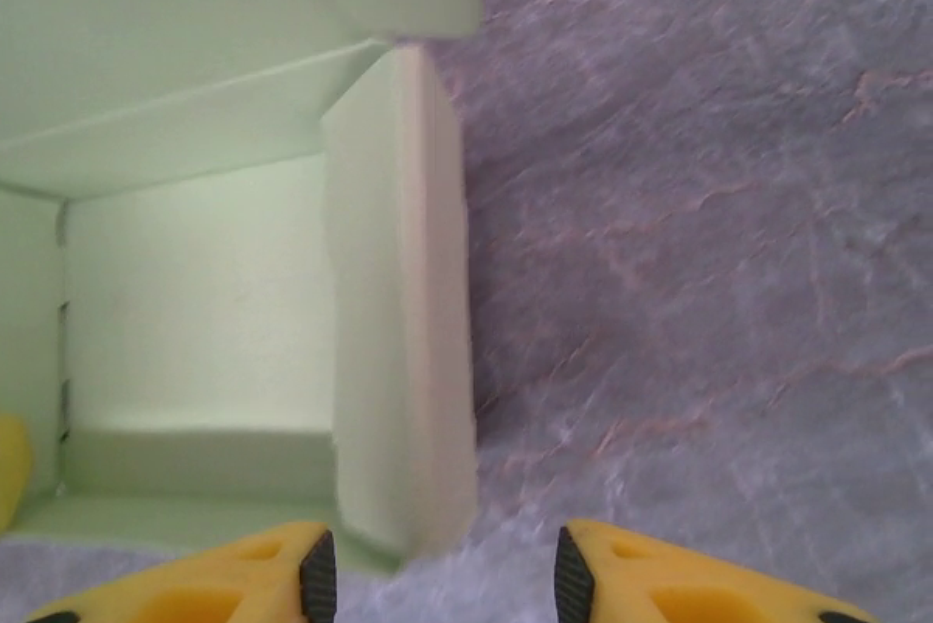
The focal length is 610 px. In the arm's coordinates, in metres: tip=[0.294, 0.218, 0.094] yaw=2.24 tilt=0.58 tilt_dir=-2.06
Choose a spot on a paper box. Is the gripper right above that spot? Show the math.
Paper box: at (398, 401)
Spot straight below the gripper: (518, 463)
Offset right in the picture ≈ -0.017 m
Offset up in the picture ≈ 0.021 m
Picture right, in the arm's axes = (cos(yaw), sin(yaw)) = (cos(2.24), sin(2.24)) = (-0.620, 0.784)
Picture up, in the arm's axes = (-sin(yaw), cos(yaw)) = (-0.784, -0.620)
Move = offset right × picture right + offset up × picture up = -0.017 × (-0.620, 0.784) + 0.021 × (-0.784, -0.620) = (-0.006, -0.026) m
Target = tip + move = (0.294, 0.218) + (-0.006, -0.026) = (0.288, 0.192) m
Distance to move = √((-0.006)² + (-0.026)²) = 0.027 m
Lined up (within 0.02 m)? 0.027 ≥ 0.02, so no
